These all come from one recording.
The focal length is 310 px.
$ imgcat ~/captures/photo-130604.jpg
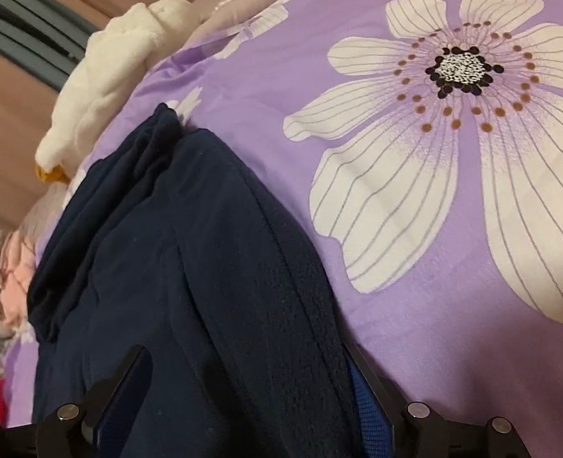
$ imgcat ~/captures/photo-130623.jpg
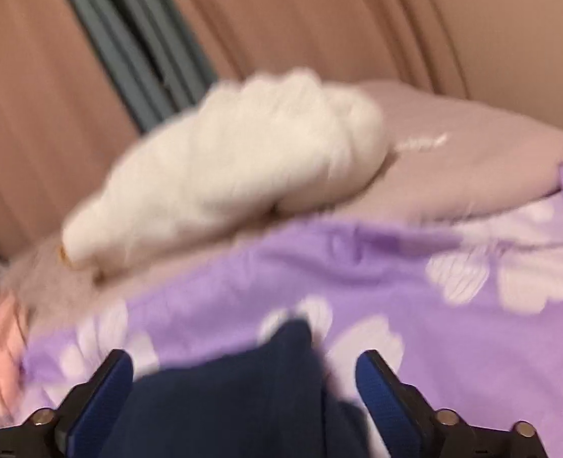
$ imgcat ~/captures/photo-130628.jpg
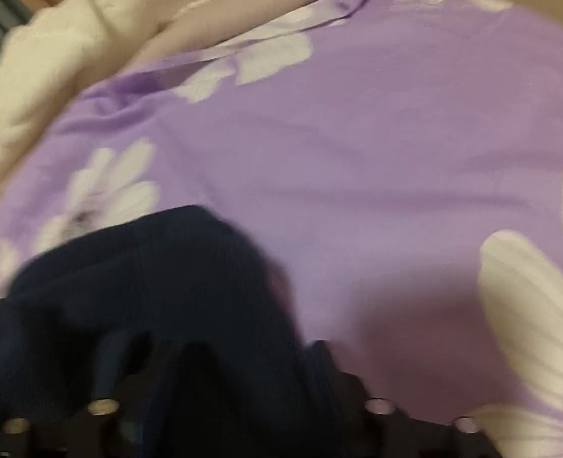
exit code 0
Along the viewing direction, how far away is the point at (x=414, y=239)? approximately 5 inches
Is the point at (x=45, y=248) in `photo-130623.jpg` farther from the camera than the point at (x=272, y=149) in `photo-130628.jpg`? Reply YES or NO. YES
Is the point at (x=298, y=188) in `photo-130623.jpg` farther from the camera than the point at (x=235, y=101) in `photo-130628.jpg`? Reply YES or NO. YES
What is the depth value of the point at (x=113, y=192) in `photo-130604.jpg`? approximately 12 inches
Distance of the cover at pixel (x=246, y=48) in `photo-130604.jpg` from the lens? approximately 17 inches
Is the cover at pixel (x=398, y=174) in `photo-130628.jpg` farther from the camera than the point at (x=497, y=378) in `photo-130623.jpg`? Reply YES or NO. NO
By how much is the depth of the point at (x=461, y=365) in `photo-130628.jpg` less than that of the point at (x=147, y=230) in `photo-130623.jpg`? 12 inches
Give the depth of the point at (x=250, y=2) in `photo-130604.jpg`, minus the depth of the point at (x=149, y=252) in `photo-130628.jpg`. 13 inches
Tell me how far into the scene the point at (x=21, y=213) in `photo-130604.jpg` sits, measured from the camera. approximately 47 inches
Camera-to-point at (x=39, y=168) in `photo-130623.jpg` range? approximately 38 inches
